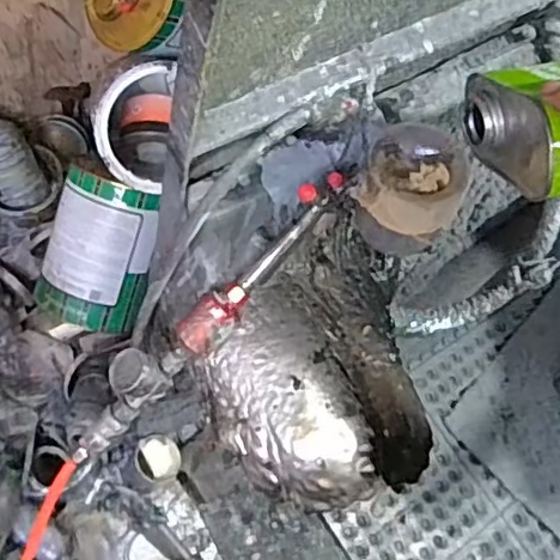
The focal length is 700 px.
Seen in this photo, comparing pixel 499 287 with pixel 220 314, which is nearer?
pixel 220 314

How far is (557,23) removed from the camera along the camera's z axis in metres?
0.627

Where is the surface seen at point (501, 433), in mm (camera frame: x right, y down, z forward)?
(445, 301, 1526)

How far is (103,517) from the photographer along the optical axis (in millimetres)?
1314

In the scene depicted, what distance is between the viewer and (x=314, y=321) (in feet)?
1.935

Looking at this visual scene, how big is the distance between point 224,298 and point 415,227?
154 mm

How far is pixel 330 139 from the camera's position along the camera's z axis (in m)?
0.544

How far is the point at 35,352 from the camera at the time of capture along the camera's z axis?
3.377 feet

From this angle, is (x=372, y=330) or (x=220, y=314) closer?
(x=220, y=314)

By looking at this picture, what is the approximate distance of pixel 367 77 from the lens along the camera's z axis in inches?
19.90

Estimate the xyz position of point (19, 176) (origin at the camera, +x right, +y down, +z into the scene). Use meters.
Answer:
(-0.387, -0.153, 0.993)

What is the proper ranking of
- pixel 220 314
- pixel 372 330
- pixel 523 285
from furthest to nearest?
pixel 523 285
pixel 372 330
pixel 220 314

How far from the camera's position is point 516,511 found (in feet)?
4.850

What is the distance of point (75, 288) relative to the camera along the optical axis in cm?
91.9

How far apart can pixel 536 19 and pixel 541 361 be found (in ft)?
3.552

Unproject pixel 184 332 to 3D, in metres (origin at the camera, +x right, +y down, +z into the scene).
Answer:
(-0.074, 0.038, 0.540)

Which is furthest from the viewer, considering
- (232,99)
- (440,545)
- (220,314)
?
(440,545)

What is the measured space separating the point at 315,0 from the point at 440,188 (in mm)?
151

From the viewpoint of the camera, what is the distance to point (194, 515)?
4.484 feet

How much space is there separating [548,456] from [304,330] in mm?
1133

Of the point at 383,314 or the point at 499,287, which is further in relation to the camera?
the point at 499,287

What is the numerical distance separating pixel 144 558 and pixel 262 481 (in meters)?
0.857

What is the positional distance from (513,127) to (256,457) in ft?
1.004
